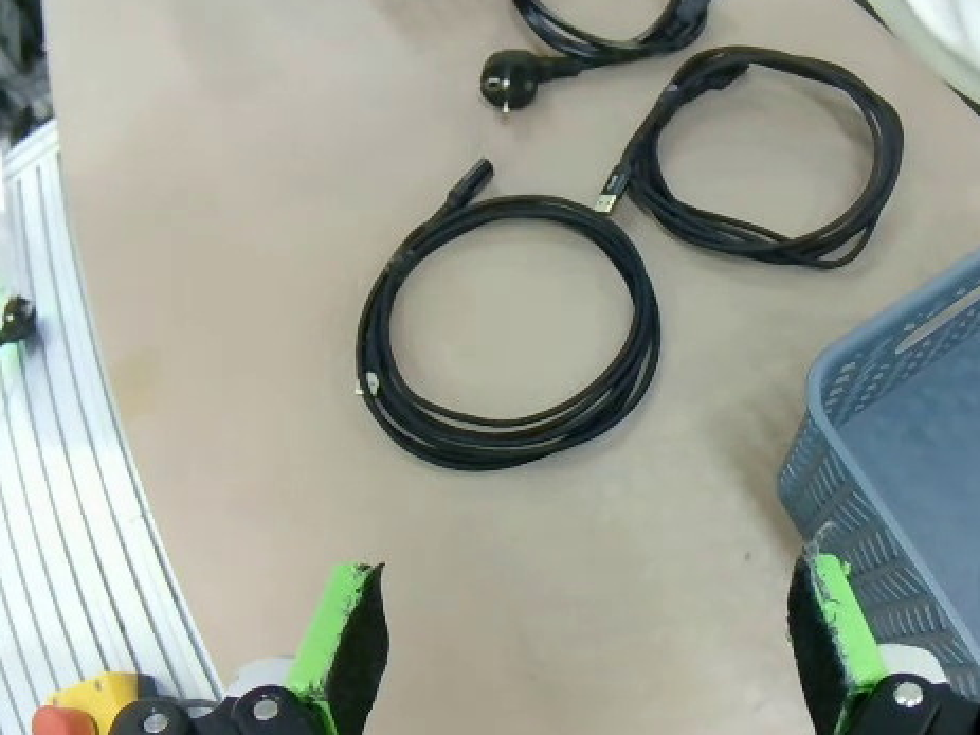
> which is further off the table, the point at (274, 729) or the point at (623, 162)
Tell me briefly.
The point at (274, 729) is higher.
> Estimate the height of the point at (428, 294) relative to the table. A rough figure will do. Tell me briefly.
It's 0.00 metres up.
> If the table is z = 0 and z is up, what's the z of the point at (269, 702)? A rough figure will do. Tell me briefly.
It's 0.29 metres up.
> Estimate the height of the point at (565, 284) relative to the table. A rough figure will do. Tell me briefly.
Its height is 0.00 metres.
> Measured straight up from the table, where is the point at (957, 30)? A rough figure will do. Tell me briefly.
It's 0.05 metres up.
